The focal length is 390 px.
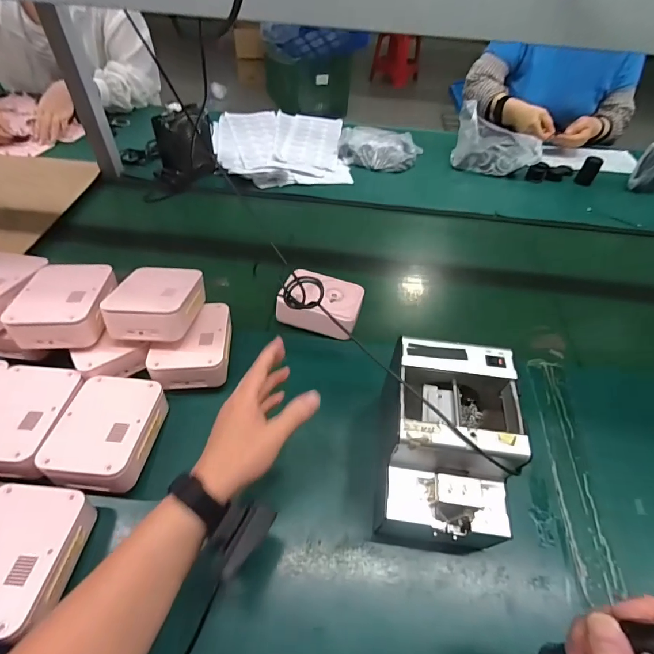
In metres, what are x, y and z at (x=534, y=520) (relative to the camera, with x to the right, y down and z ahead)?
(0.246, 0.230, 0.462)

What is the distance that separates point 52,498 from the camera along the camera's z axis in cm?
41.2

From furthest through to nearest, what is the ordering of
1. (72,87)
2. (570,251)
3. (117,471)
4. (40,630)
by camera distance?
1. (570,251)
2. (72,87)
3. (117,471)
4. (40,630)

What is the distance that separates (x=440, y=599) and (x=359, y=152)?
915 millimetres

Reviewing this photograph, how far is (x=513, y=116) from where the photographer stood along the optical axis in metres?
1.050

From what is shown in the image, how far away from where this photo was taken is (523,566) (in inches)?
17.02

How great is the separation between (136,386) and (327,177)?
0.654m

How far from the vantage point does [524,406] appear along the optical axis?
558 mm

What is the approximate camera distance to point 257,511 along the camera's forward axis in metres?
0.352

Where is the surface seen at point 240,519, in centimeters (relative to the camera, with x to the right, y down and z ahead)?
(-7.6, 17.0, 34.3)

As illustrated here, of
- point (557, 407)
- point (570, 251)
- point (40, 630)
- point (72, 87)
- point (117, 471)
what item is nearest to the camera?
point (40, 630)

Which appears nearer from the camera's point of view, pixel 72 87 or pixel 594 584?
pixel 594 584

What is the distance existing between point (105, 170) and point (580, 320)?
123.2cm

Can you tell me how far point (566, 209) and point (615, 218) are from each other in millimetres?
98

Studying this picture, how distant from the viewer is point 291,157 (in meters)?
0.941

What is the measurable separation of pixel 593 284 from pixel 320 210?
74.8 centimetres

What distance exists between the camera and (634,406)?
825 mm

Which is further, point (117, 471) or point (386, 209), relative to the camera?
point (386, 209)

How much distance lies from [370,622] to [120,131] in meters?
1.222

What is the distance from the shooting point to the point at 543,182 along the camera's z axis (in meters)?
0.968

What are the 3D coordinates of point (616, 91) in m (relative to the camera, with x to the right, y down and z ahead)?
(0.820, -0.669, 1.105)

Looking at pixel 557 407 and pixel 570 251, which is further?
pixel 570 251

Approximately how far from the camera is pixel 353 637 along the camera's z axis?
40.1 cm
